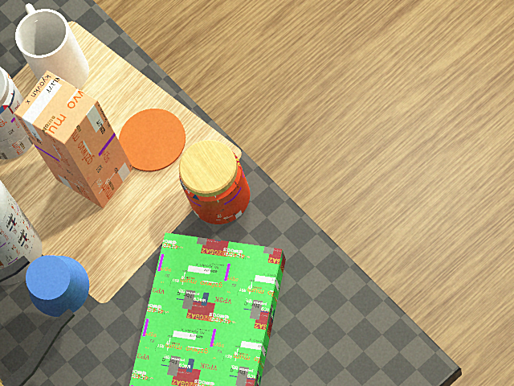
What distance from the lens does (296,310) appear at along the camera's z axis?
205.0 centimetres

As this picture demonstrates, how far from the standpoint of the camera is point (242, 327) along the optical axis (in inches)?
79.30

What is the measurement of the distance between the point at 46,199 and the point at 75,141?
197 mm

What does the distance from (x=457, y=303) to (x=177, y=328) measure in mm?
1078

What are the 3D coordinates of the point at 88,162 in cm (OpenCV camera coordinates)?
(-20.0, -3.7, 203.4)

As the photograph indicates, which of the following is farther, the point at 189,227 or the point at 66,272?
the point at 189,227

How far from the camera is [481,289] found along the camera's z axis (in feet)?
9.874

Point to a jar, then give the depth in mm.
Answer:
[214,182], 2019 mm

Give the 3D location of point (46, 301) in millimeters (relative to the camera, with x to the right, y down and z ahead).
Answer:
(-238, 122, 1941)

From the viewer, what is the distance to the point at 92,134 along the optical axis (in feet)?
6.582

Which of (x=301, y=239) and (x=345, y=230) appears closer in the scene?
(x=301, y=239)

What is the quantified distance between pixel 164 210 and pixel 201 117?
0.132m

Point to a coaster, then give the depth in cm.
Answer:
[152, 139], 216.0 cm

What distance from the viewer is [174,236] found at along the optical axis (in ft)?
6.795

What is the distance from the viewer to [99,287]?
209.7 centimetres

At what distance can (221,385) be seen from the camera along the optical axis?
199.1cm

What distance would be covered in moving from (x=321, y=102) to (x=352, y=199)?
0.672 feet

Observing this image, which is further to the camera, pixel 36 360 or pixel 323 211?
pixel 323 211

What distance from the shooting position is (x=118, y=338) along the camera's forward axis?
2.069m
